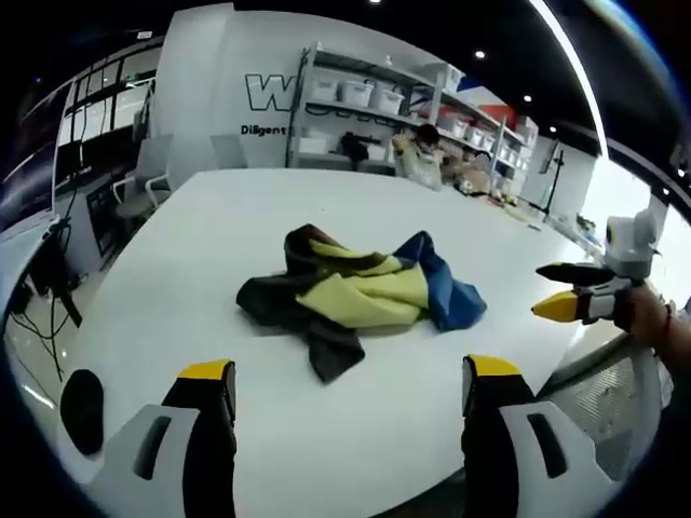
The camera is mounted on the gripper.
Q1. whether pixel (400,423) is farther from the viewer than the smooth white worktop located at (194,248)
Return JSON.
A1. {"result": false}

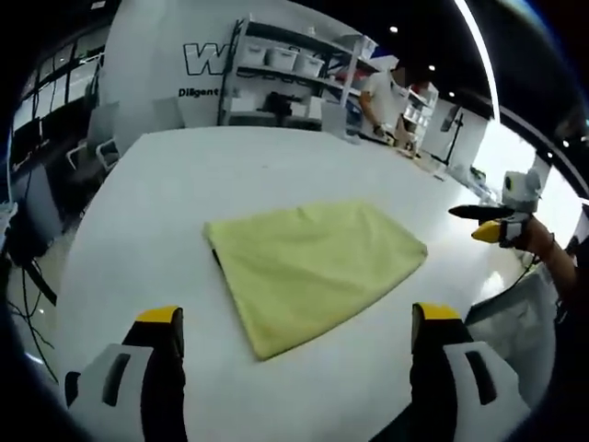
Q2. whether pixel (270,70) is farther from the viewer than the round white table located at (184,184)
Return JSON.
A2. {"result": true}

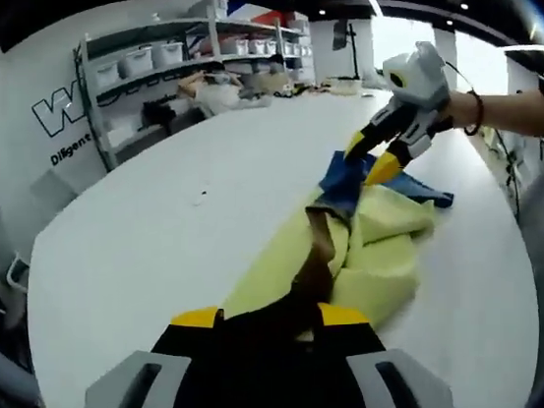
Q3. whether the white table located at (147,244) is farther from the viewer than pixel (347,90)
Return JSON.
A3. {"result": false}

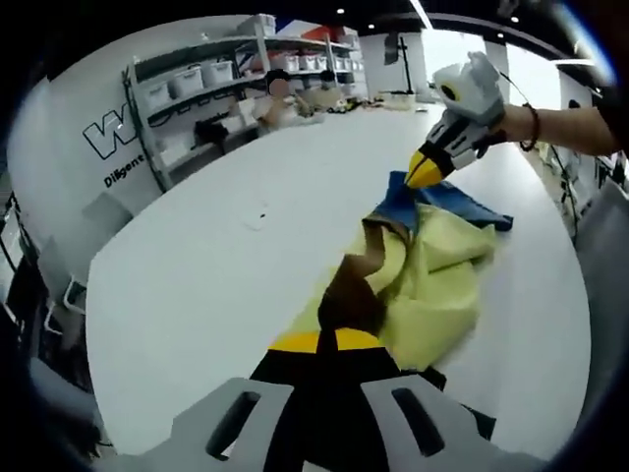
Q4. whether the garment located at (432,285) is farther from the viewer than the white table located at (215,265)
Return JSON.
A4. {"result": false}

